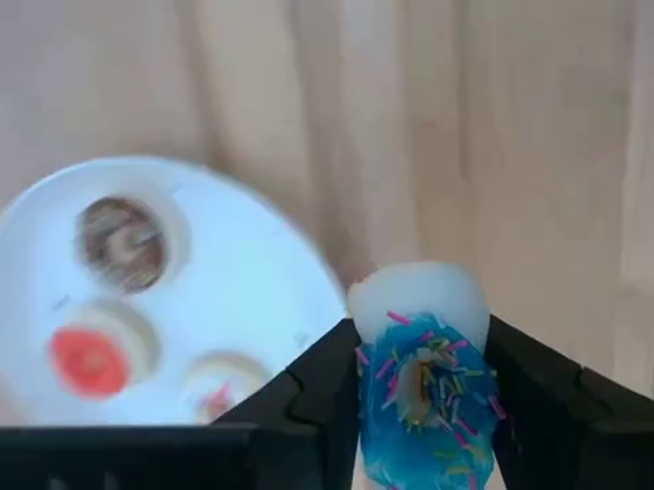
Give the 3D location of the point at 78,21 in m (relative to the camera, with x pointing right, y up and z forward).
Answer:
(-0.105, 0.095, 0.199)

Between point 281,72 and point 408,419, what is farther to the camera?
point 281,72

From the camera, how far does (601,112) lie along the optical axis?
17.1 centimetres

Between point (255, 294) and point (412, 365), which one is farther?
point (255, 294)

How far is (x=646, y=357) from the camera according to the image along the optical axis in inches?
8.00

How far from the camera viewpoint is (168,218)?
213 millimetres

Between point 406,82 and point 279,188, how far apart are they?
0.074 meters

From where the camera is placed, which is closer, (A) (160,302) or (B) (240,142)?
(B) (240,142)

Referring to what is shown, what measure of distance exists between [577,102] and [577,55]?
1.8 cm

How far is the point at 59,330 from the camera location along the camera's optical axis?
0.759 ft

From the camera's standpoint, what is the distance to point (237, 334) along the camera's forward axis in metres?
0.237

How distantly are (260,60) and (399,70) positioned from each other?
59 mm

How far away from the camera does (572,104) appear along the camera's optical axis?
17.2cm

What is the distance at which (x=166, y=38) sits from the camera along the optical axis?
0.194 metres

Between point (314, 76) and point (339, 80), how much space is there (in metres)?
0.011

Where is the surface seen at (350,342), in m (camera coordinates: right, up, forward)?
(0.005, -0.020, 0.089)

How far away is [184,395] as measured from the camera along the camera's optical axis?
0.243 m

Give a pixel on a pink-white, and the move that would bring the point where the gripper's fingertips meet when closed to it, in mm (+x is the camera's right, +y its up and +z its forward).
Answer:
[217,385], offset (-78, -53, 127)
